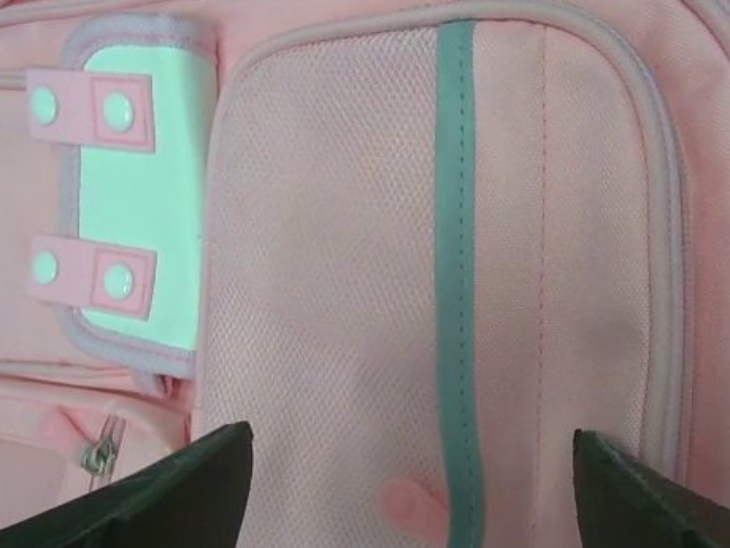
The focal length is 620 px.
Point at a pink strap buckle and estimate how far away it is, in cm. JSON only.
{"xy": [76, 272], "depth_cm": 22.4}
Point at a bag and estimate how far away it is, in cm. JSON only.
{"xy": [419, 215], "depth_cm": 15.6}
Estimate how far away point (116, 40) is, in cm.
20.9
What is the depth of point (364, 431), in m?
0.161
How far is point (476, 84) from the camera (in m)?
0.153
